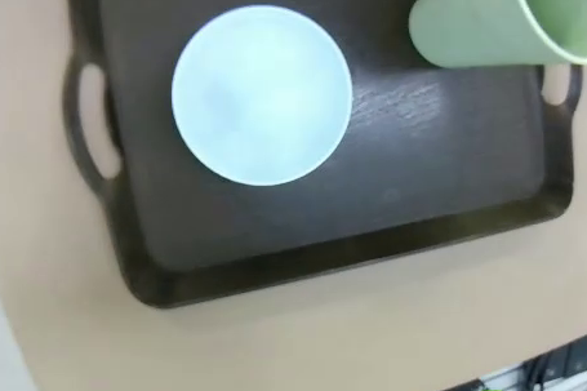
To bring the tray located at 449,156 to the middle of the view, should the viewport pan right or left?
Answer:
right
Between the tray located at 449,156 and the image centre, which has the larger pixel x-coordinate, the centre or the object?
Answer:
the object
